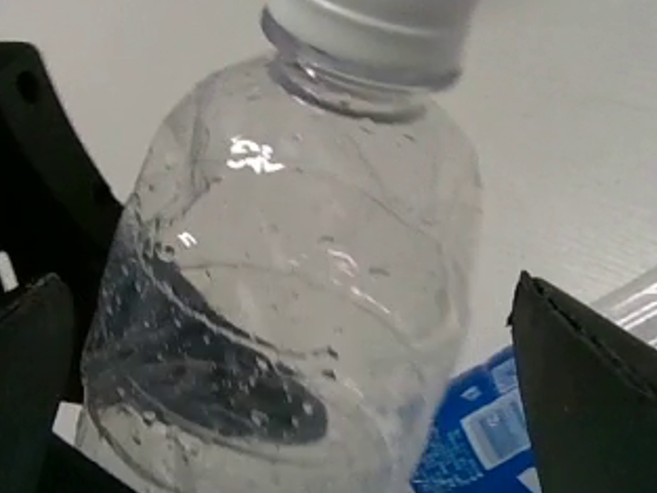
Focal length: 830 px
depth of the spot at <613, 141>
The camera is 40.4 cm from the spot at <613, 141>.

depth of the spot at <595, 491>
The camera is 10.7 cm from the spot at <595, 491>.

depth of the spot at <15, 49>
The camera is 18.6 cm from the spot at <15, 49>.

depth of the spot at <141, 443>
The camera is 17.1 cm from the spot at <141, 443>.

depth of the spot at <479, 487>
The camera is 32.2 cm from the spot at <479, 487>.

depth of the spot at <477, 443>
The camera is 32.2 cm from the spot at <477, 443>.

